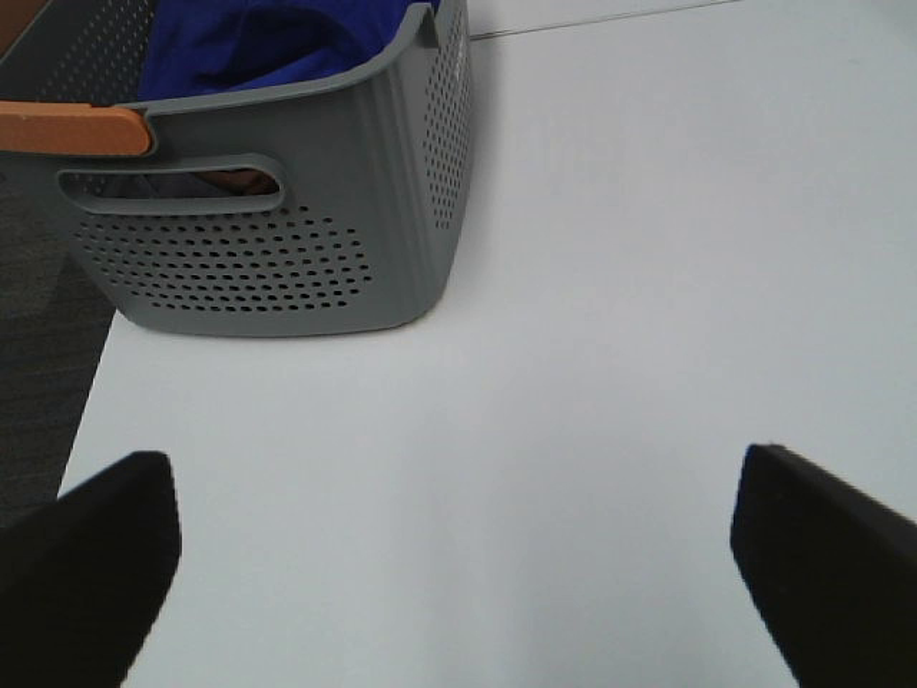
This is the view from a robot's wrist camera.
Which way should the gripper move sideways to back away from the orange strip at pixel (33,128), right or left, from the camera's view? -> right
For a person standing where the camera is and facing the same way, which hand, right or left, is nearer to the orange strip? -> left
